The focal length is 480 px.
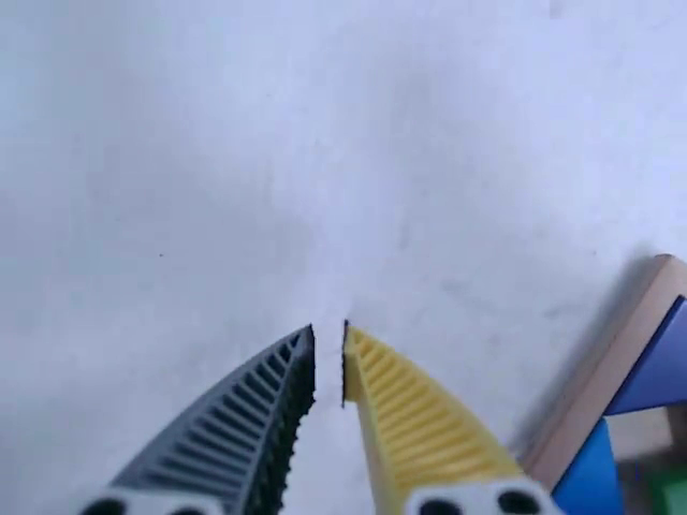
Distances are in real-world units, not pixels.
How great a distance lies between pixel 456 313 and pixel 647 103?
0.102 m

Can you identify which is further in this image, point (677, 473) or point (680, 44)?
point (680, 44)

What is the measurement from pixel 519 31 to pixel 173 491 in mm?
174

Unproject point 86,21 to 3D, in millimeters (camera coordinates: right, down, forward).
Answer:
(-86, -80, 163)

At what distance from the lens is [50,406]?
15.3cm

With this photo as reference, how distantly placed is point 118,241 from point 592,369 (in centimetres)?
15.9

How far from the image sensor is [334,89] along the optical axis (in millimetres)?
166

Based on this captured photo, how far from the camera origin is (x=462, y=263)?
164 millimetres

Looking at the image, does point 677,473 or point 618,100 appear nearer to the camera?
point 677,473

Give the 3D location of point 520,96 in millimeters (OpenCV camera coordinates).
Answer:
(61, -57, 169)

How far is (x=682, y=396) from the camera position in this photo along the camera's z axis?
156mm

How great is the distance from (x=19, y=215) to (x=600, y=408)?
197 mm

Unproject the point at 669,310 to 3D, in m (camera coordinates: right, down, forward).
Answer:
(0.106, 0.017, 0.159)

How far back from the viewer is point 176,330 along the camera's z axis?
0.157 meters

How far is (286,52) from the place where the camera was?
0.166m

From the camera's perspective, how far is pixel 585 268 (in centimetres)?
16.6

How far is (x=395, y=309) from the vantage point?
16.1cm

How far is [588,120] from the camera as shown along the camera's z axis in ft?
0.559

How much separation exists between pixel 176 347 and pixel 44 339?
41 millimetres

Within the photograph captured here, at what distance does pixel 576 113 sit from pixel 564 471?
0.120 metres
